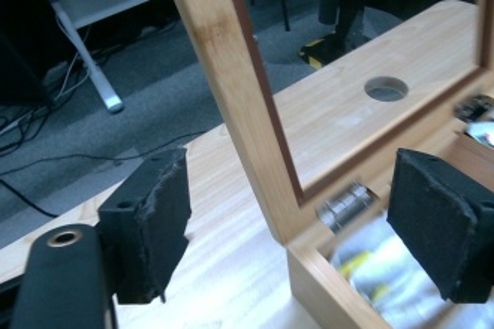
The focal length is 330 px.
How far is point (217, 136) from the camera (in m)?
0.360
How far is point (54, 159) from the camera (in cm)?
134.0
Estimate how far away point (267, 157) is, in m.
0.160
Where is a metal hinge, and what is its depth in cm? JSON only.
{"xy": [348, 204], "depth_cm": 20.1}
